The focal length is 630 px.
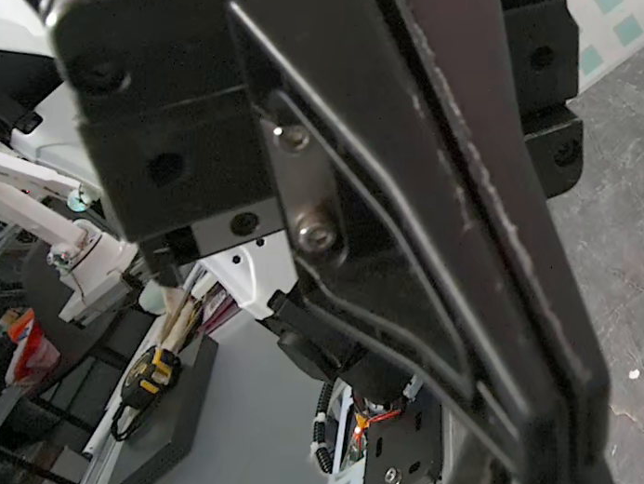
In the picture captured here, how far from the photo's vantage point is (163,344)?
1018 millimetres

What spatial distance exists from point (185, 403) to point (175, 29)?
77.1cm

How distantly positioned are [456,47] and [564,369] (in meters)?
0.047

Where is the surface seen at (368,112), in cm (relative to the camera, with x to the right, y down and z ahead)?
(0.6, -1.7, 8.9)

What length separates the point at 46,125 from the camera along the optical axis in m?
0.458

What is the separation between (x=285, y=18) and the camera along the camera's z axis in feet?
0.329

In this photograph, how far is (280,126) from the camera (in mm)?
115

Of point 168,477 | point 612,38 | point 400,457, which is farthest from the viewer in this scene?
point 168,477

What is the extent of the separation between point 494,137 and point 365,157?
0.058 feet

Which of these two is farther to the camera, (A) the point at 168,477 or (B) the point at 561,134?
(A) the point at 168,477

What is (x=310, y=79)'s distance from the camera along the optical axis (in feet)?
0.309

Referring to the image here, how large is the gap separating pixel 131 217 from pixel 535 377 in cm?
9.1

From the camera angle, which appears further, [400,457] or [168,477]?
[168,477]

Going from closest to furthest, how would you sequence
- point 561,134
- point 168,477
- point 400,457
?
point 561,134 < point 400,457 < point 168,477

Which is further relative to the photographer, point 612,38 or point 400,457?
point 612,38

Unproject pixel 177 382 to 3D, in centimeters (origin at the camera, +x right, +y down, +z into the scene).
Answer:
(-15.4, 14.6, 90.3)

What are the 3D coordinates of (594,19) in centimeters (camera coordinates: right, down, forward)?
(31.4, -24.2, 66.5)

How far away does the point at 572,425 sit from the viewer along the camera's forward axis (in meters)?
0.071

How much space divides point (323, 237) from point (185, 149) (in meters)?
0.030

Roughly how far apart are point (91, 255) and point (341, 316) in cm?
140.5

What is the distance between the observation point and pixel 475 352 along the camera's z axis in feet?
0.257

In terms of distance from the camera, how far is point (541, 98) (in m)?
0.144

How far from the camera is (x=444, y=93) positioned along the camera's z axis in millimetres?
88
